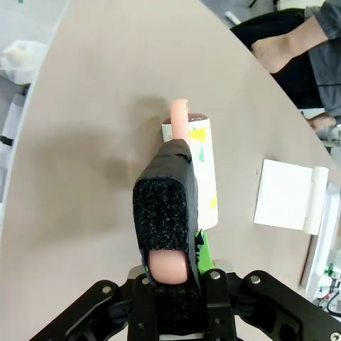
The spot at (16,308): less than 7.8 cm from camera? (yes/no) no
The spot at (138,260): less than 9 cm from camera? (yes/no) no
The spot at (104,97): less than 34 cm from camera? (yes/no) yes
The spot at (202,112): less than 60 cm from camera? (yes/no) yes
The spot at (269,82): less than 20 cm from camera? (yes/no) no
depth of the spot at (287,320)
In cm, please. roughly 7.8 cm
